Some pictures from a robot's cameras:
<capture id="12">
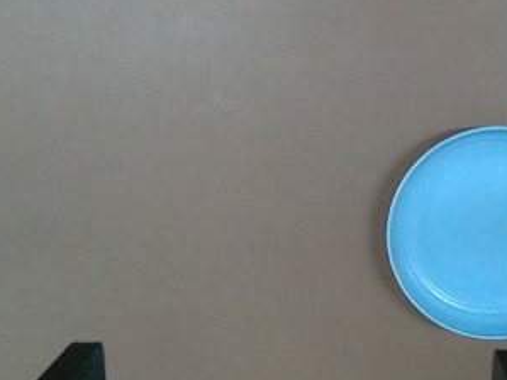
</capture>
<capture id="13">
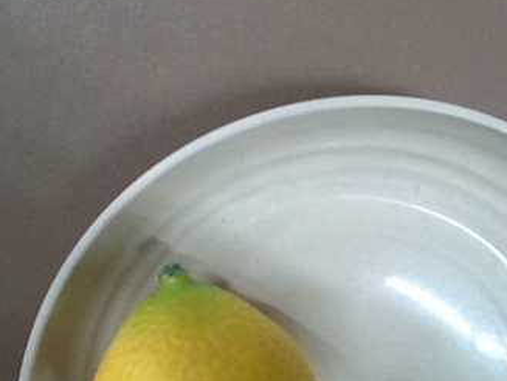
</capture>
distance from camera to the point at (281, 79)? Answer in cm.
18.5 cm

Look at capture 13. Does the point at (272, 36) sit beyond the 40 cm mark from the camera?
no

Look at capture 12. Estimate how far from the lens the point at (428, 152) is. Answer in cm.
56.9 cm

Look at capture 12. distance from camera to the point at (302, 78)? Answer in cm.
60.0 cm

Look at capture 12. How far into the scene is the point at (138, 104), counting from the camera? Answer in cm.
63.3 cm

